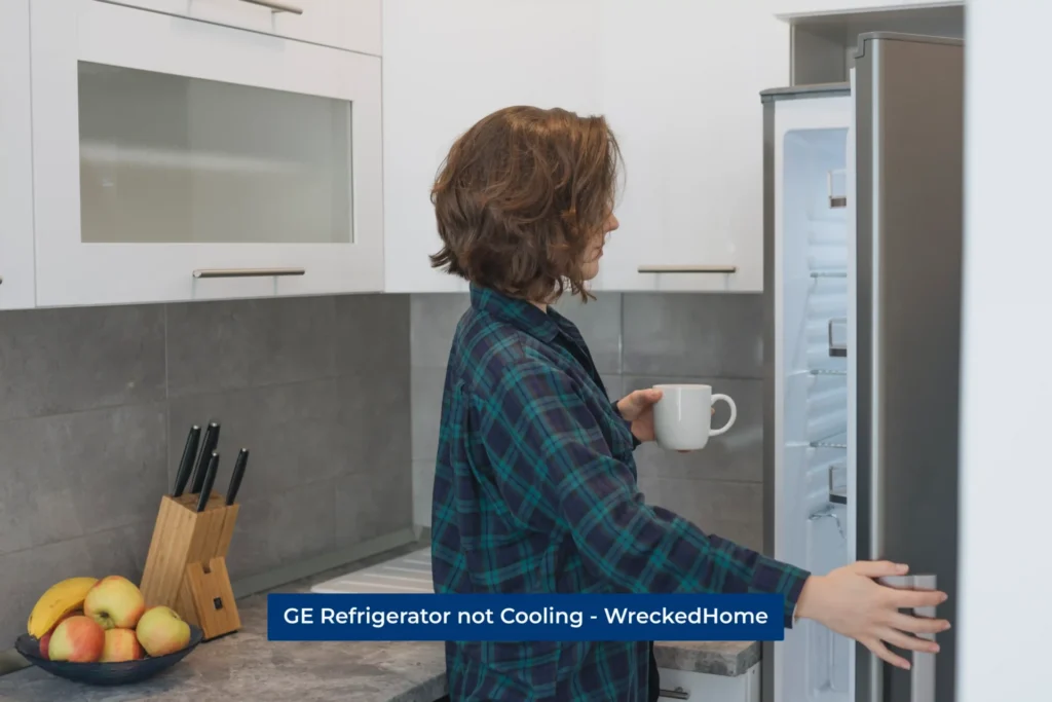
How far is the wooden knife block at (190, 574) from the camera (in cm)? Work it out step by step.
Edge pixels: (212, 493), (212, 639)
Real size ≈ 23.0 cm
Size in pixels = 639 − 493 = 146 px
Focal length ≈ 1150 px
Depth = focal length × real size ÷ size in pixels = 1150 × 23.0 ÷ 146 = 181.2 cm
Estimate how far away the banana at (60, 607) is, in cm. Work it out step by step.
Edge pixels: (27, 632), (98, 579)
Real size ≈ 12.4 cm
Size in pixels = √((98 − 27)² + (632 − 579)²) = 89 px
Depth = focal length × real size ÷ size in pixels = 1150 × 12.4 ÷ 89 = 160.2 cm
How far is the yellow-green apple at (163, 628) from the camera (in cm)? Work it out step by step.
Edge pixels: (135, 631), (190, 631)
Real size ≈ 7.6 cm
Size in pixels = 190 − 135 = 55 px
Depth = focal length × real size ÷ size in pixels = 1150 × 7.6 ÷ 55 = 158.9 cm
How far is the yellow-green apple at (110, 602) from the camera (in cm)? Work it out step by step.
Edge pixels: (83, 603), (145, 603)
Real size ≈ 8.6 cm
Size in pixels = 145 − 83 = 62 px
Depth = focal length × real size ÷ size in pixels = 1150 × 8.6 ÷ 62 = 159.5 cm
